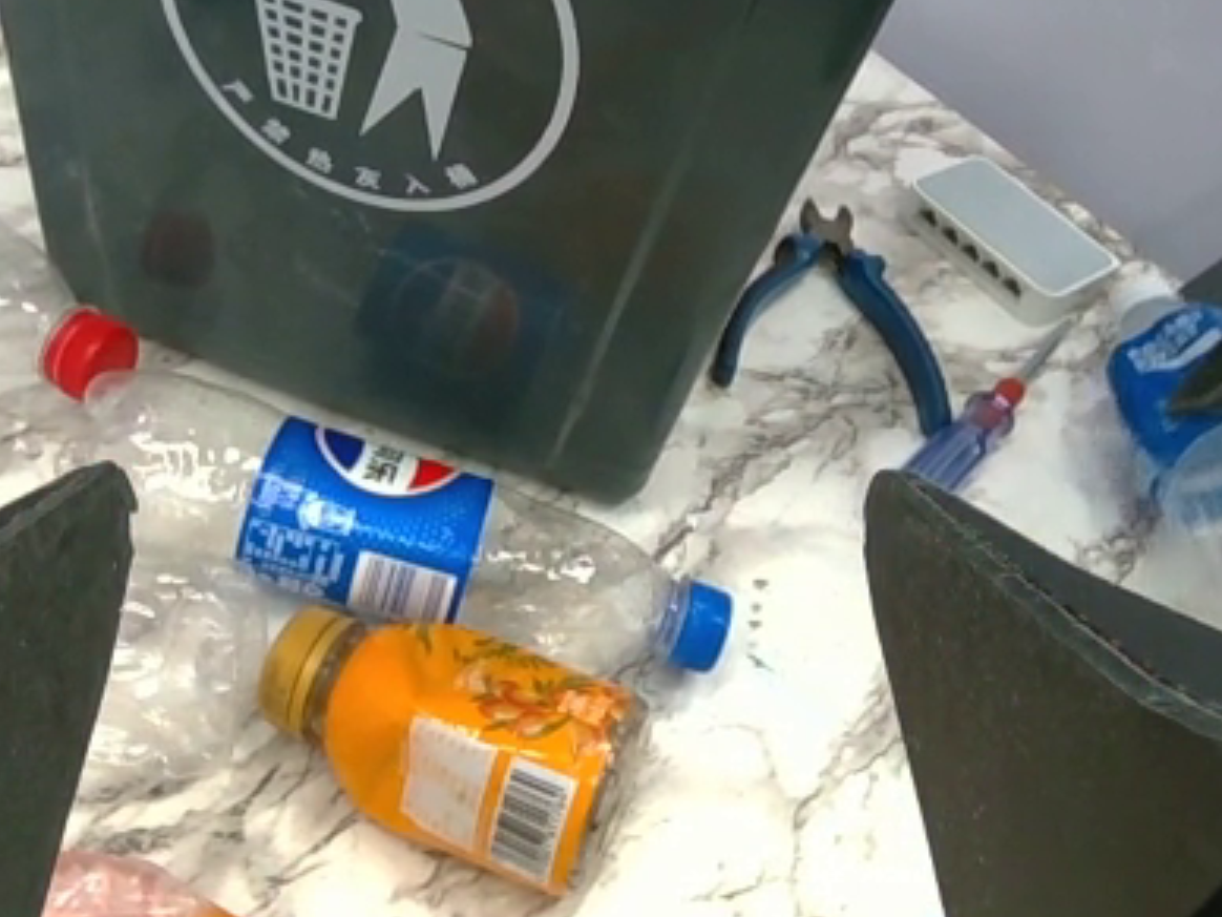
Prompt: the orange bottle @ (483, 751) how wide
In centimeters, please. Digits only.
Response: 6.4

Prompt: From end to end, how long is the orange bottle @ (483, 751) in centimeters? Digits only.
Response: 11.7

